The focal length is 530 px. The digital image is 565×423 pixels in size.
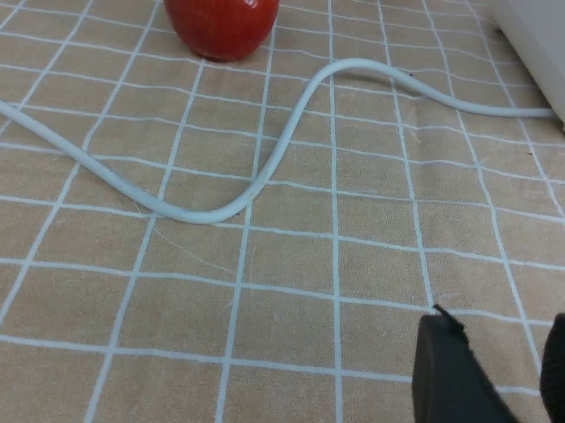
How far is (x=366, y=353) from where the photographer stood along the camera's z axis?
0.22m

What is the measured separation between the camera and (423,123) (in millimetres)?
370

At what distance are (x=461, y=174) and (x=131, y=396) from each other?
0.24 metres

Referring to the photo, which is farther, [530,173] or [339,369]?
[530,173]

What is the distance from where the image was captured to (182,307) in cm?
22.0

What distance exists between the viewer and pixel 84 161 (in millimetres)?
263

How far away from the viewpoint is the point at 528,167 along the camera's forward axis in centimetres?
36.0

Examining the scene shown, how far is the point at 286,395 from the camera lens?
0.20 meters

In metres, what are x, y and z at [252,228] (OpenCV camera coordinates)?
(-0.015, 0.008, 0.261)

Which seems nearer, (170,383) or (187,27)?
(170,383)

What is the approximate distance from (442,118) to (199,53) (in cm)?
17.7

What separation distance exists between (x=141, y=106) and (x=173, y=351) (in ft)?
0.52

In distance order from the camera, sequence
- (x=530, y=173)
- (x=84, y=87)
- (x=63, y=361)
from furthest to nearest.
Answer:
(x=530, y=173) > (x=84, y=87) > (x=63, y=361)

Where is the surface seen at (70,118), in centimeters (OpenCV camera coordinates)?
(-11.2, -4.9, 28.6)

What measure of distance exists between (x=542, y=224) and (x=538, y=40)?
172 millimetres

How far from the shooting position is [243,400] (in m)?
0.20

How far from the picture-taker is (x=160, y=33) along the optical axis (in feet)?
1.21

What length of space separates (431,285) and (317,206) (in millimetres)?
71

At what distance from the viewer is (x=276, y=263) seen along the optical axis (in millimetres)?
248

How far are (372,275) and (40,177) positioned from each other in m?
0.16

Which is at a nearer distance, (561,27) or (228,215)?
(228,215)

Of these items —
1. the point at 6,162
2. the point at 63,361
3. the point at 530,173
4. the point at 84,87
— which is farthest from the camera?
the point at 530,173

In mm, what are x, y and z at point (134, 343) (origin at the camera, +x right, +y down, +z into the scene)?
(-56, 50, 204)
